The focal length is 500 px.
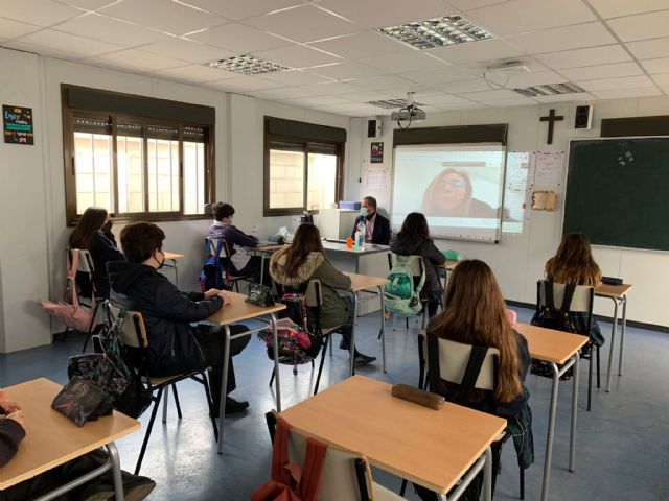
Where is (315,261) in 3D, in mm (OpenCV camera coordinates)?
(-132, 75, 3379)

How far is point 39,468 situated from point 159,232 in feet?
4.81

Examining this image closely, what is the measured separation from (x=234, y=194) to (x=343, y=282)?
311 cm

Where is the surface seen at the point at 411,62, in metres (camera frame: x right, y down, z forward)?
(0.66, -1.61, 4.25)

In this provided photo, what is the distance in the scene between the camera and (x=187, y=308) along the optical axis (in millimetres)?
2559

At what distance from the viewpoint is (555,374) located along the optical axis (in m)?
2.31

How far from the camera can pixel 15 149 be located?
13.9 feet

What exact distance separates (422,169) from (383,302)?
358 cm

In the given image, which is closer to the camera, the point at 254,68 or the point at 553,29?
the point at 553,29

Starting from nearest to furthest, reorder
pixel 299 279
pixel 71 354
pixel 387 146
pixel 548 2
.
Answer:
pixel 548 2, pixel 299 279, pixel 71 354, pixel 387 146

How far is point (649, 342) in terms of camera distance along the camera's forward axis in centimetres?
517

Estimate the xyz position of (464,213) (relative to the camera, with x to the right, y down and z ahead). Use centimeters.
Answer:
(181, -52, 689)

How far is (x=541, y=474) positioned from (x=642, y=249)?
3.93m

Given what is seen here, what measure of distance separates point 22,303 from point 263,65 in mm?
3053

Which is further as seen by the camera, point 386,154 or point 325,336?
point 386,154

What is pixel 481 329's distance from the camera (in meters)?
1.94

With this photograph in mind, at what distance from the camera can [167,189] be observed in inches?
223

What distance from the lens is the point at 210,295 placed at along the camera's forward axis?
303 centimetres

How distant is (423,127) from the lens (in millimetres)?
7133

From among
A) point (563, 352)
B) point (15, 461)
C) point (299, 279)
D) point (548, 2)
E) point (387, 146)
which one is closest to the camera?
point (15, 461)

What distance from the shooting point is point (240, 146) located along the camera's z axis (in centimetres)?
613

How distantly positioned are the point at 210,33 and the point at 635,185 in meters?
4.75

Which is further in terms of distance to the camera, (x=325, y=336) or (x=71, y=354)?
(x=71, y=354)
